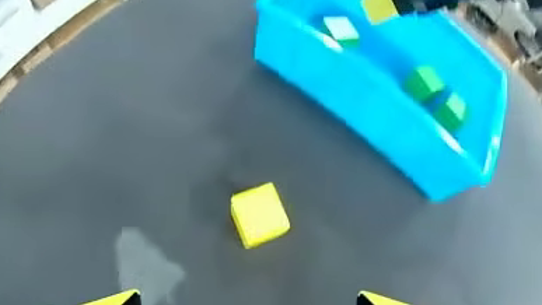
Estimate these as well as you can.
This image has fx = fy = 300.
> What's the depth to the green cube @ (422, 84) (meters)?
Maybe 0.241 m.
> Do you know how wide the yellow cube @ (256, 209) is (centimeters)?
3.2 cm or so.
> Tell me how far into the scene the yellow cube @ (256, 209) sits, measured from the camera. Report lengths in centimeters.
Depth: 19.1 cm.
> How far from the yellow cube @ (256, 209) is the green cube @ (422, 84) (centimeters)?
About 20.8 cm, straight-line.
